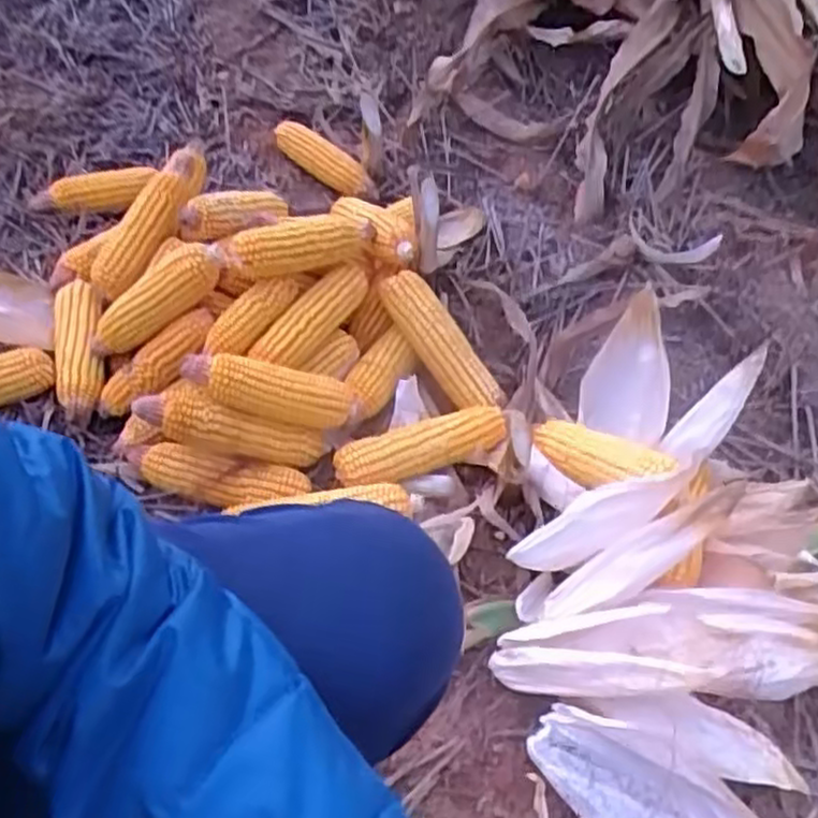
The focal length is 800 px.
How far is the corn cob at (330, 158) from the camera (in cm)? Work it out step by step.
Opposite edges: (274, 129), (373, 194)
Real size ≈ 18.7 cm
Size in pixels = √((373 − 274)² + (194 − 129)²) = 118 px
Depth = focal length × real size / size in pixels = 800 × 18.7 / 118 = 126.8 cm
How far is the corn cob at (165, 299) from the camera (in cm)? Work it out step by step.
Opposite edges: (94, 351), (215, 244)
Real size ≈ 18.2 cm
Size in pixels = √((215 − 94)² + (351 − 244)²) = 162 px
Depth = focal length × real size / size in pixels = 800 × 18.2 / 162 = 89.9 cm
